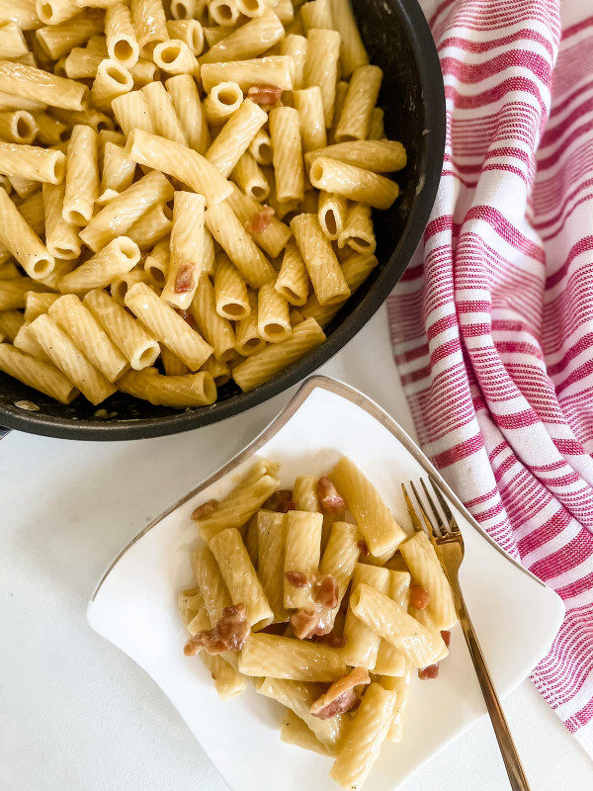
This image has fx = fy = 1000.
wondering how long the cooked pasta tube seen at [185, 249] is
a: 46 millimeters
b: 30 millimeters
a: 46 millimeters
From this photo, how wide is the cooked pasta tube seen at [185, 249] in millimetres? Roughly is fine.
13 millimeters.
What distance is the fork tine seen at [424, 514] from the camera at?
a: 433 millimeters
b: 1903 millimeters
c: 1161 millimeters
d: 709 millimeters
a: 433 millimeters
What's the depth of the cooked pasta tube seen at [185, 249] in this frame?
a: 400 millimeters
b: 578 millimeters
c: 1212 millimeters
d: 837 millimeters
a: 400 millimeters
